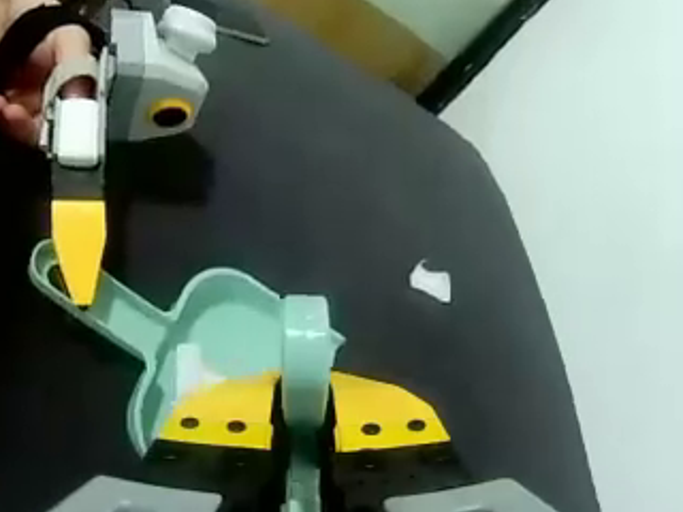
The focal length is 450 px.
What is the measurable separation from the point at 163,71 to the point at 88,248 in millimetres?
120

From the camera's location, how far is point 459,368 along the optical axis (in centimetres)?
42.6

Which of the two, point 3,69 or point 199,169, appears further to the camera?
point 199,169

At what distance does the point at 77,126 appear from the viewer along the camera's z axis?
188 mm

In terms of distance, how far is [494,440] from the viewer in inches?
15.55

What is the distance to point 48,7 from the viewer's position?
196mm

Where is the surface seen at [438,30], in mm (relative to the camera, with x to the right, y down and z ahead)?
(235, -513, 934)

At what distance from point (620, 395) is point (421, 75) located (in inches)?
33.64

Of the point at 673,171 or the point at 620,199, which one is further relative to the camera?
the point at 620,199

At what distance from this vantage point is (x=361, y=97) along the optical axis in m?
0.64

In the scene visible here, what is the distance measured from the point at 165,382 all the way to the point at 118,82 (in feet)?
0.59

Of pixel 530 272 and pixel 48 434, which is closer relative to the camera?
pixel 48 434

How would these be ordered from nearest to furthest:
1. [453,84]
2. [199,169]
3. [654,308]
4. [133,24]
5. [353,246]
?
[133,24] → [199,169] → [353,246] → [654,308] → [453,84]

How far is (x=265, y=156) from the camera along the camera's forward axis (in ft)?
1.36

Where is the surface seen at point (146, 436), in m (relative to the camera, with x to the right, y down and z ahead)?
(-0.102, 0.103, 0.215)

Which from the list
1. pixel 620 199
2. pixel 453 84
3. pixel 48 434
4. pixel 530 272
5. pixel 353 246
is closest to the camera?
pixel 48 434

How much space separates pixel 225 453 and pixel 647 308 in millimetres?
610

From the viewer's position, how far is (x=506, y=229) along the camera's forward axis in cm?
70.6

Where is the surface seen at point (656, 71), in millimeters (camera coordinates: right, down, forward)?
(522, -264, 555)

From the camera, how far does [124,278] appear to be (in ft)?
0.85

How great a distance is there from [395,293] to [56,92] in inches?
13.12

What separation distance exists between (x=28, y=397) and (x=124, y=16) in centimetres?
23.4

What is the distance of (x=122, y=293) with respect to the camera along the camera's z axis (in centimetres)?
22.2
